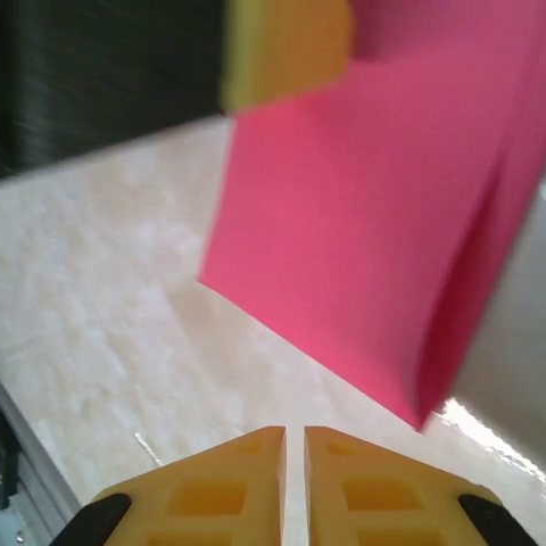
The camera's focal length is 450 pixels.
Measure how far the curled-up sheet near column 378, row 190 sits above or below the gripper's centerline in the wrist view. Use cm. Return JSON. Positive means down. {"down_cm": -4.3}
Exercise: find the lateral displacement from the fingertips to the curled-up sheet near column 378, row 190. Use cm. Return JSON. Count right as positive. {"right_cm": 2.1}
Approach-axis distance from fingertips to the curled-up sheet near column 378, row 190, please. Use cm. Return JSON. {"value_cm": 4.1}
